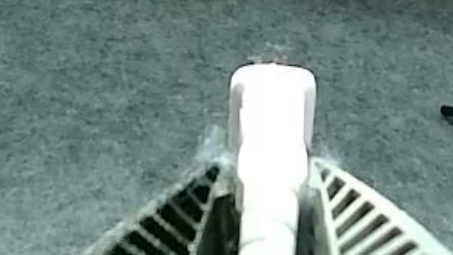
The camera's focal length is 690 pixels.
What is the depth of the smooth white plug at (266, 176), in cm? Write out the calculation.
Real span ≈ 1.2 cm
Edges: (237, 175), (306, 179)
Span in the image = sqrt((306 - 237)^2 + (179 - 175)^2) = 69 px
Depth = focal length * real span / span in the image = 690 * 1.2 / 69 = 12.0 cm
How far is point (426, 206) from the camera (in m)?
0.241
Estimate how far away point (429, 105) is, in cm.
27.9
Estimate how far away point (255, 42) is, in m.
0.284
